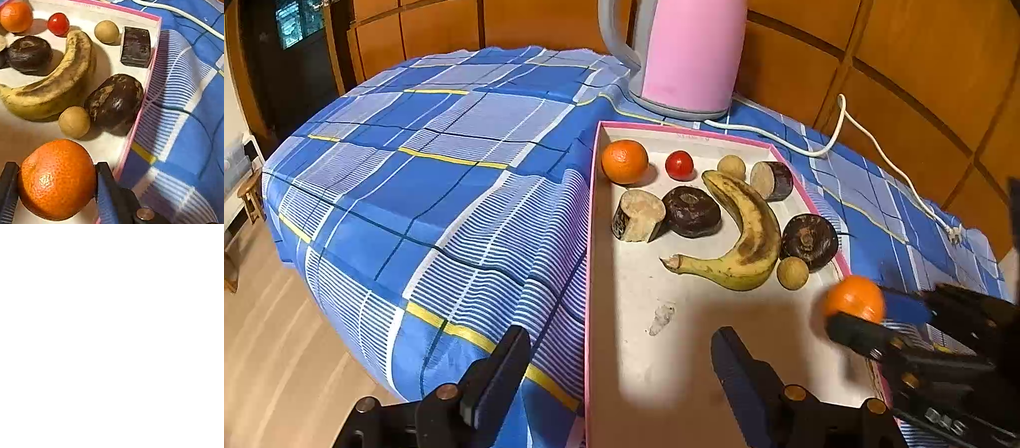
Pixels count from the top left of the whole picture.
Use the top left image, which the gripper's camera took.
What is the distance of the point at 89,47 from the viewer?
0.211 metres

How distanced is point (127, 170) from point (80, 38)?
129 mm

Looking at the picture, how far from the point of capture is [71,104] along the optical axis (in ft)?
0.618

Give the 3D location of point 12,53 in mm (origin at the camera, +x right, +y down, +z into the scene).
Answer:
(-90, -54, 202)

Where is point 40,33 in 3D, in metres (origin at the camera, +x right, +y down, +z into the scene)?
(-0.081, -0.093, 0.260)

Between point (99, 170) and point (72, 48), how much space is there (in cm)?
13.4

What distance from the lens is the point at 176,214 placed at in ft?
0.462

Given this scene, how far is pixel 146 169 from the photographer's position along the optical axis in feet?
0.586

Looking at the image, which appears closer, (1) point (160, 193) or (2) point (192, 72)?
(1) point (160, 193)

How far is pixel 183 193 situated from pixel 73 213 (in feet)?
0.263

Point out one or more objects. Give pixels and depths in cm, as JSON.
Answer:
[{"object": "orange", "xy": [57, 179], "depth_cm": 9.7}]

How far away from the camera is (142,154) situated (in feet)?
0.607

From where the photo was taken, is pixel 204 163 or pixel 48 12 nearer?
pixel 204 163

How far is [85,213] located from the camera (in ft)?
0.485

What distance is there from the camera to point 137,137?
0.637 ft

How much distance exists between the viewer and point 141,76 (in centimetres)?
23.3

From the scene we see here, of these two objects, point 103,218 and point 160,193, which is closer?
point 103,218

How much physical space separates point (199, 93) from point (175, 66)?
0.123 ft
